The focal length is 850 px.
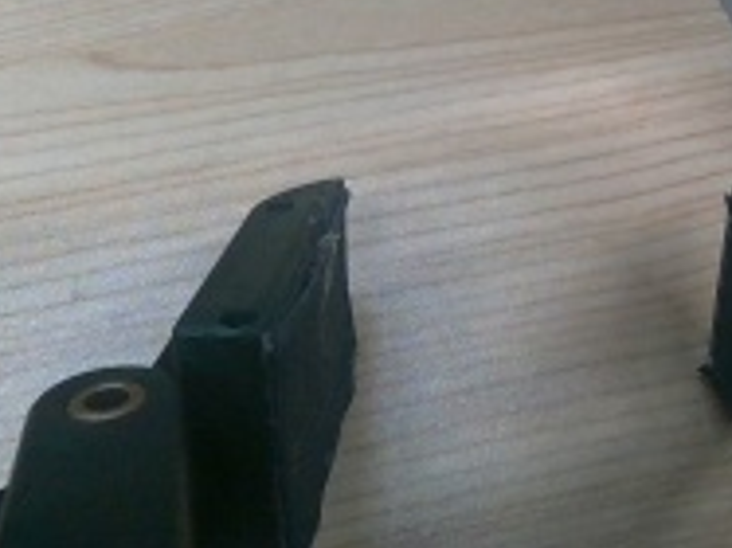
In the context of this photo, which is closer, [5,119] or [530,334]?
[530,334]

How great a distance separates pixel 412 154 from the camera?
0.122 metres

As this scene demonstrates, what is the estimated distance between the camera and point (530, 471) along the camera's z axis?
0.101m

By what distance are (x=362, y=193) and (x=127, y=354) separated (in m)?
0.037

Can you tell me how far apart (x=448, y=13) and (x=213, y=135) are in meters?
0.042

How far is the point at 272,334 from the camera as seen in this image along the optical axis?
0.071m

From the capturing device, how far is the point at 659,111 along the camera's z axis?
0.122 metres

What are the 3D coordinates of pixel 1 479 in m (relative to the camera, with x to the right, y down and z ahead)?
(-0.042, 0.024, 0.106)

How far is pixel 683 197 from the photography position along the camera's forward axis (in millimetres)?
115

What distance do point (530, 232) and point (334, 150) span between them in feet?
0.101

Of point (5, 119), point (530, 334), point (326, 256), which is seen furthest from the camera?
point (5, 119)

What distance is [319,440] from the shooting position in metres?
0.083

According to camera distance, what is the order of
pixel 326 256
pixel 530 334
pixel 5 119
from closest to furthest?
1. pixel 326 256
2. pixel 530 334
3. pixel 5 119

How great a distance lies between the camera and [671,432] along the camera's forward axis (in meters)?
0.102

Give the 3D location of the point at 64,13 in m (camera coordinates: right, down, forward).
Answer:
(-0.048, -0.042, 0.138)

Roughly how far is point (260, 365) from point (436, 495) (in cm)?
3.9

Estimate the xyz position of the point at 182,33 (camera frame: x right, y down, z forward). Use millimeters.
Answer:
(-28, -38, 135)

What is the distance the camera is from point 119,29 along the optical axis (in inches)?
5.34

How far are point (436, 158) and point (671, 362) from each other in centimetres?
4.3

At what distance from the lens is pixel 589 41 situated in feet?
0.422

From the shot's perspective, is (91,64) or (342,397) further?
(91,64)

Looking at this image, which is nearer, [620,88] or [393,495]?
[393,495]

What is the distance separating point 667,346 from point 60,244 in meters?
0.082
